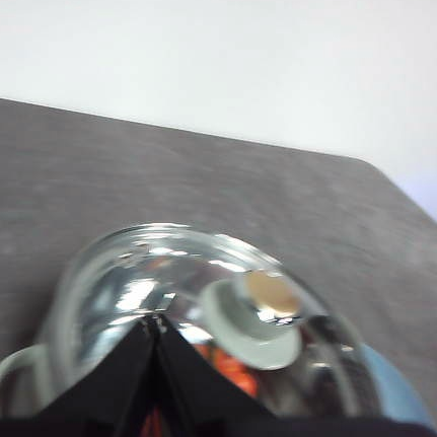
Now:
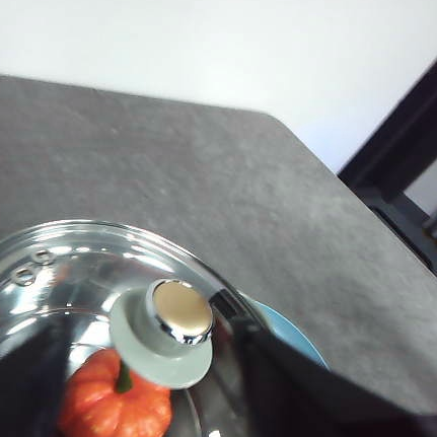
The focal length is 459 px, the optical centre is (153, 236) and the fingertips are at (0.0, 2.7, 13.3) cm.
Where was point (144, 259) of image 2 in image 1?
[232, 266]
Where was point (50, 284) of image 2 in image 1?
[145, 283]
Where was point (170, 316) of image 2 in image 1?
[258, 297]
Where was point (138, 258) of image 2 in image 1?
[226, 265]
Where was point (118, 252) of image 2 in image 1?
[207, 259]
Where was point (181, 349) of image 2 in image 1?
[268, 331]
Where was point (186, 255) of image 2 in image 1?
[273, 263]
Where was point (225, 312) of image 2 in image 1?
[310, 322]
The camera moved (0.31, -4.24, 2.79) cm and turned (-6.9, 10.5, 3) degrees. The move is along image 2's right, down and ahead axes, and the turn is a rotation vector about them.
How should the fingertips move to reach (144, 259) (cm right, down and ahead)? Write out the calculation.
Match in image 1: (232, 266)
Lens distortion: small
Corrected for the turn = (232, 266) rotated by (6.9, -10.5, -3) degrees = (147, 209)
Shift in y = 209 - 259 = -50 px
Pixels from centre = 209 - 236 = -27 px
Depth = (focal length · move down - pixels from centre · move ahead) / shift = (459 · (-4.24) - (-27) · 2.79) / (-50) = (-1946.16 - (-75.33)) / (-50) = -1870.83 / (-50) = 37.4 cm
Right of the camera = (x - centre x) · depth / focal length = (144 - 153) · 37.4 / 459 = -0.7 cm
Down from the camera = (y - centre y) · depth / focal length = (259 - 236) · 37.4 / 459 = 1.9 cm
Offset = (right, down, depth) - fingertips = (-0.7, 1.9, 37.4) - (0.0, 2.7, 13.3) = (-0.7, -0.8, 24.1) cm
Would the fingertips close on that exact spot? no
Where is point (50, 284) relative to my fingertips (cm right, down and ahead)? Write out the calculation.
Match in image 1: (145, 283)
Lens distortion: small
Corrected for the turn = (145, 283) rotated by (6.9, -10.5, -3) degrees = (61, 230)
Shift in y = 230 - 284 = -54 px
Pixels from centre = 230 - 236 = -6 px
Depth = (focal length · move down - pixels from centre · move ahead) / shift = (459 · (-4.24) - (-6) · 2.79) / (-54) = (-1946.16 - (-16.74)) / (-54) = -1929.42 / (-54) = 35.7 cm
Right of the camera = (x - centre x) · depth / focal length = (50 - 153) · 35.7 / 459 = -8.0 cm
Down from the camera = (y - centre y) · depth / focal length = (284 - 236) · 35.7 / 459 = 3.7 cm
Offset = (right, down, depth) - fingertips = (-8.0, 3.7, 35.7) - (0.0, 2.7, 13.3) = (-8.0, 1.0, 22.4) cm
Would the fingertips close on that exact spot? no
